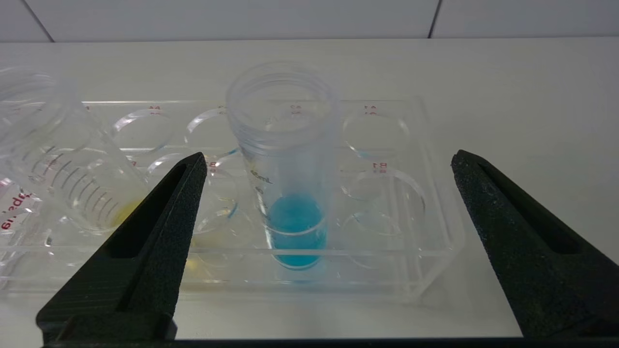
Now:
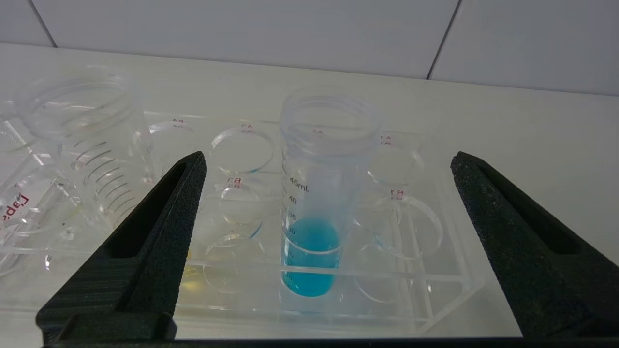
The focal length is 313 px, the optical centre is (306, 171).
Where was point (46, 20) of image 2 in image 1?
[38, 16]
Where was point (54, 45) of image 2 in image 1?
[51, 40]
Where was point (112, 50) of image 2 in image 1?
[106, 40]
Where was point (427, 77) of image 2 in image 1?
[429, 34]
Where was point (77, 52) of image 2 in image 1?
[73, 45]
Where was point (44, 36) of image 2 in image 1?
[39, 32]
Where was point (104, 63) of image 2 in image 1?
[99, 53]
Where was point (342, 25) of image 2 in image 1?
out of view
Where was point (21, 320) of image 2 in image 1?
[37, 300]
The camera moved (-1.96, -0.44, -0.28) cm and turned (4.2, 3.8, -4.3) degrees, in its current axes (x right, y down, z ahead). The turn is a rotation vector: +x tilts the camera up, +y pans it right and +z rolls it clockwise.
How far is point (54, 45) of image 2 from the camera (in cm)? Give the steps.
Same point in image 1: (51, 40)
Lens distortion: small
Corrected for the turn = (51, 40) rotated by (-4.2, -3.8, 4.3) degrees = (33, 40)
Shift in x = 33 - 54 = -21 px
Pixels from centre = 33 - 306 = -273 px
Depth = (focal length * move right - pixels from centre * move ahead) / shift = (313 * (-1.96) - (-273) * (-0.28)) / (-21) = (-613.48 - 76.44) / (-21) = -689.92 / (-21) = 32.9 cm
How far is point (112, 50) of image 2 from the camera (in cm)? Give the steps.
Same point in image 1: (106, 40)
Lens distortion: small
Corrected for the turn = (106, 40) rotated by (-4.2, -3.8, 4.3) degrees = (92, 46)
Shift in x = 92 - 112 = -20 px
Pixels from centre = 92 - 306 = -214 px
Depth = (focal length * move right - pixels from centre * move ahead) / shift = (313 * (-1.96) - (-214) * (-0.28)) / (-20) = (-613.48 - 59.92) / (-20) = -673.4 / (-20) = 33.7 cm
